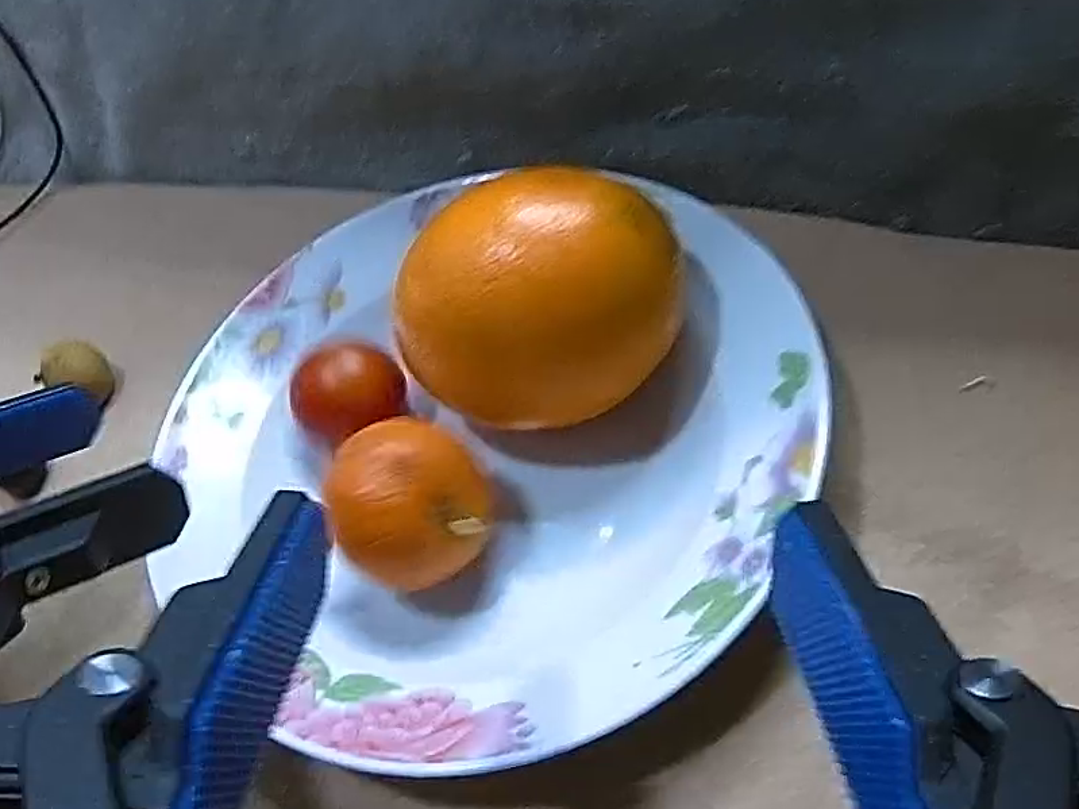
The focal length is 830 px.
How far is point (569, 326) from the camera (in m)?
0.184
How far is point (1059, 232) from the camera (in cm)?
22.2
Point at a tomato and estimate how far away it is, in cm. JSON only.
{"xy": [346, 386], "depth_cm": 21.8}
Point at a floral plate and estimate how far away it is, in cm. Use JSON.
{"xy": [623, 569], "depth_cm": 18.5}
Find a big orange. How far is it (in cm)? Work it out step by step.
Pixel: (540, 289)
Endpoints: (393, 298), (682, 298)
Span in the image = 682 - 393 = 289 px
Real span ~ 7.0 cm
Distance = focal length * real span / span in the image = 830 * 7.0 / 289 = 20.1 cm
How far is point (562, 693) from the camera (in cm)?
15.4
